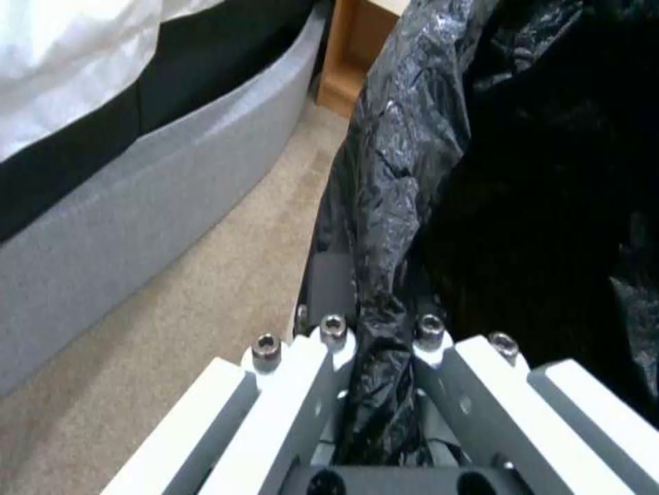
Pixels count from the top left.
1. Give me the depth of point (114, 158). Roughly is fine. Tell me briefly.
43 cm, roughly.
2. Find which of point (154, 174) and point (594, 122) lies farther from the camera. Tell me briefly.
The more distant is point (154, 174).
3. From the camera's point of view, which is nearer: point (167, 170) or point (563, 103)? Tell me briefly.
Point (563, 103) sits closer.
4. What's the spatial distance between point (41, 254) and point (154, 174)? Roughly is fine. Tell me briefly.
I get 15 cm.
